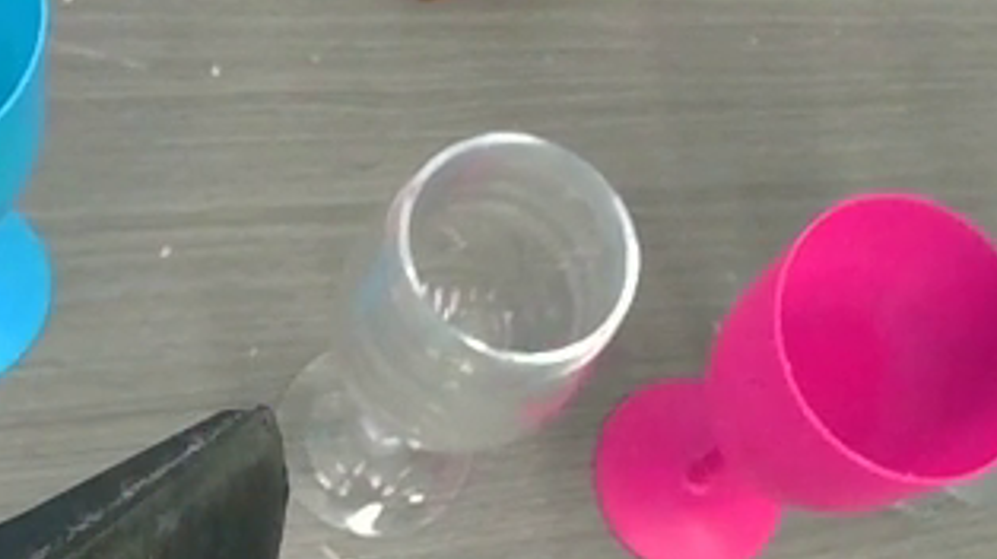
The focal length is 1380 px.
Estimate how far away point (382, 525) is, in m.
0.46
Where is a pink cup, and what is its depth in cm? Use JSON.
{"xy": [877, 328], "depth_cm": 43.2}
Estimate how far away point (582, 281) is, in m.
0.34
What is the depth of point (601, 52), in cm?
56.6
